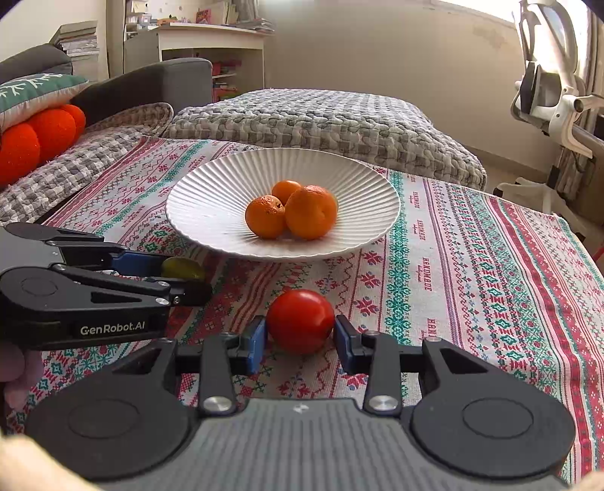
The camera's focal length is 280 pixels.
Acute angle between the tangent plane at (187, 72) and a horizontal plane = 86°
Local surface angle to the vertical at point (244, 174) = 62°
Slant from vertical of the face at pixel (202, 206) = 62°
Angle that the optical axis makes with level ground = 37°
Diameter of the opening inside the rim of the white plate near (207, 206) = 19.6 cm
